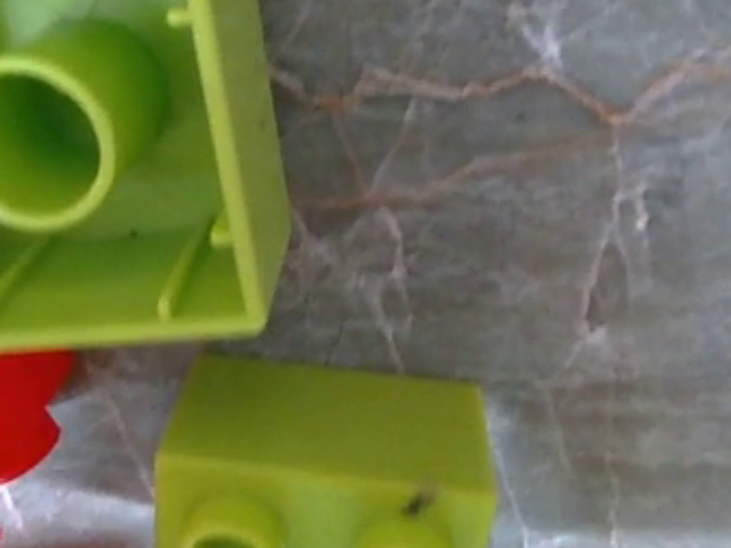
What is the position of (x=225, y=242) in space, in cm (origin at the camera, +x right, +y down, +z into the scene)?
(-1.1, -0.2, 6.4)

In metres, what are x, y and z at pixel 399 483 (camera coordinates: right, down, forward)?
(0.003, 0.019, 0.078)

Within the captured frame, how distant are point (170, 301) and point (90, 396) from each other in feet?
0.127

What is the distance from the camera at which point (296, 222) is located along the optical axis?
0.284 ft

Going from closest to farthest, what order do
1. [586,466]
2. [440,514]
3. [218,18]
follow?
[218,18]
[440,514]
[586,466]

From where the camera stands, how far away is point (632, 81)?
7.9 centimetres

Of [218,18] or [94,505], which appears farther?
[94,505]

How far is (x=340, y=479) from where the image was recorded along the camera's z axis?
7.8cm

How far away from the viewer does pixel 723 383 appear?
93 mm

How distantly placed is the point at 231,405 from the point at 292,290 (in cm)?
1.4

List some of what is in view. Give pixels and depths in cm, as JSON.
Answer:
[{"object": "small green two-by-two brick", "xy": [318, 507], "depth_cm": 7.8}, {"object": "upturned green brick", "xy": [20, 116], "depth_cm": 6.7}]

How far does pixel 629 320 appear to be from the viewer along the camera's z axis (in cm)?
9.0

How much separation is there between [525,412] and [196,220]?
4.3 centimetres

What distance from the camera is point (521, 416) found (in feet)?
0.314

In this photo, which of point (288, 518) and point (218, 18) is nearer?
point (218, 18)

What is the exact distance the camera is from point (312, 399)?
0.088 m

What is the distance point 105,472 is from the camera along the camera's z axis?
10.2 cm
